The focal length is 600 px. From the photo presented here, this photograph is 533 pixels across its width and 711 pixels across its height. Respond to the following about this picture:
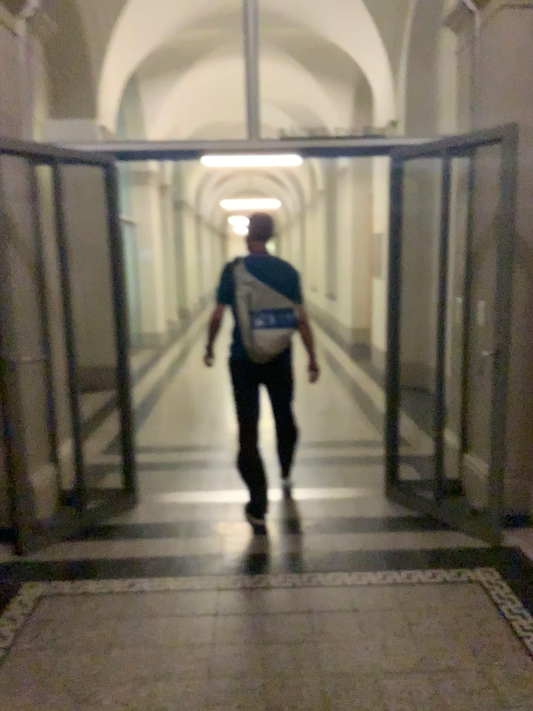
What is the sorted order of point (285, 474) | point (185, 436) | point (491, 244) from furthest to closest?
point (185, 436), point (285, 474), point (491, 244)

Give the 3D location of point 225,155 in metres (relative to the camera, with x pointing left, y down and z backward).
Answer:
(0.24, -1.15, -3.61)

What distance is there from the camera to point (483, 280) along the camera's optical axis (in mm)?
3451

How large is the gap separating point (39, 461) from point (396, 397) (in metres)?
2.18

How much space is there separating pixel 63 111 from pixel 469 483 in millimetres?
3522

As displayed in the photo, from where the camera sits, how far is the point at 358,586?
2781 millimetres

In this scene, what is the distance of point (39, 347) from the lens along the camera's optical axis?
353 cm

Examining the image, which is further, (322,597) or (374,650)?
(322,597)

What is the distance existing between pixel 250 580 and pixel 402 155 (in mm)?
2438

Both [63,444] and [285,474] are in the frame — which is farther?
[63,444]

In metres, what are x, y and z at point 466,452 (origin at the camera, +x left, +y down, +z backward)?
(-1.20, 0.63, -3.59)

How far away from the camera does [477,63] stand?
357 centimetres

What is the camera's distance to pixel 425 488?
3676 millimetres

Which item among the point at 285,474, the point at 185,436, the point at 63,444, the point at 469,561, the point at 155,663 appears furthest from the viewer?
the point at 185,436

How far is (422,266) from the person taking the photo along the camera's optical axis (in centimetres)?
369

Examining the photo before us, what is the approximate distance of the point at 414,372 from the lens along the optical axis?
375cm

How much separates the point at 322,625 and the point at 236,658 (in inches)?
15.6

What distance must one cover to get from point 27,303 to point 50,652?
1.70 m

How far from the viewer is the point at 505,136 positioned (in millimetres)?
3131

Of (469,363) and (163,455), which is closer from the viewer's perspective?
(469,363)

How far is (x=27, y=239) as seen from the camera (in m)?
3.19

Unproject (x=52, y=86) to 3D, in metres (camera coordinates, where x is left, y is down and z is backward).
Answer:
(1.36, -1.67, -3.86)

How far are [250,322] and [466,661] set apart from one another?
1961 millimetres
